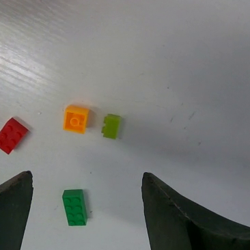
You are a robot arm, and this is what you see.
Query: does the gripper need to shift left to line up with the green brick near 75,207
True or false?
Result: true
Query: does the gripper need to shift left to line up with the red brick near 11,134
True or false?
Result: true
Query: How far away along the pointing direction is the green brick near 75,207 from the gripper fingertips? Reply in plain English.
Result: The approach depth from the fingertips to the green brick near 75,207 is about 22 mm.
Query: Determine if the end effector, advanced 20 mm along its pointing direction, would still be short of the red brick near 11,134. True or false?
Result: true
